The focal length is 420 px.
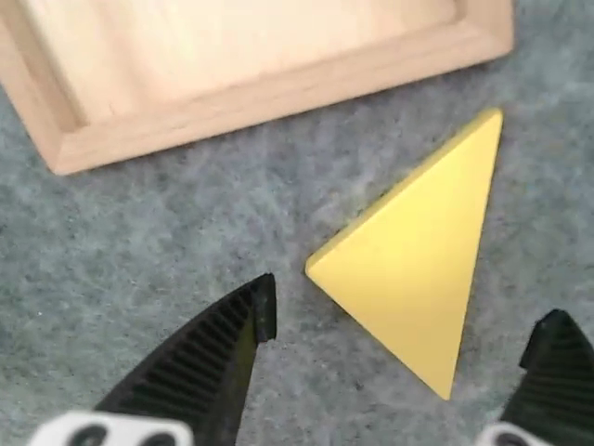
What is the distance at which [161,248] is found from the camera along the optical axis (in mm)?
135

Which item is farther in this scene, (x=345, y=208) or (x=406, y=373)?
(x=406, y=373)

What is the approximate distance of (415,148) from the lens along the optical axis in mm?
116

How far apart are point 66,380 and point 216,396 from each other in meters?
0.113

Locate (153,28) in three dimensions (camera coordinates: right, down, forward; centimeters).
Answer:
(-3.8, -4.8, 10.4)

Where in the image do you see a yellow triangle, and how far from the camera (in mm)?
(418, 269), 115 mm

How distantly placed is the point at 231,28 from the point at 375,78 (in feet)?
0.123

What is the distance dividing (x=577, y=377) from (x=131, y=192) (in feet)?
0.400

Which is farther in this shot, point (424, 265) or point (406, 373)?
point (406, 373)

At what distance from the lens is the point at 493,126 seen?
10.6 cm

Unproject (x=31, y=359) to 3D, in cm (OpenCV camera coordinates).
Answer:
(-10.5, 5.2, 15.9)

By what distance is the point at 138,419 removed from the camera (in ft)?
0.242

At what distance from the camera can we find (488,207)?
4.83 inches

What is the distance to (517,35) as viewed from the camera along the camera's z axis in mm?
102

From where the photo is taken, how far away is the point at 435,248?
11.3 centimetres

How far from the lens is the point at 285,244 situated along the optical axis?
132 mm

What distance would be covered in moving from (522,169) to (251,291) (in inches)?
3.24

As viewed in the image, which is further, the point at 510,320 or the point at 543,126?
the point at 510,320
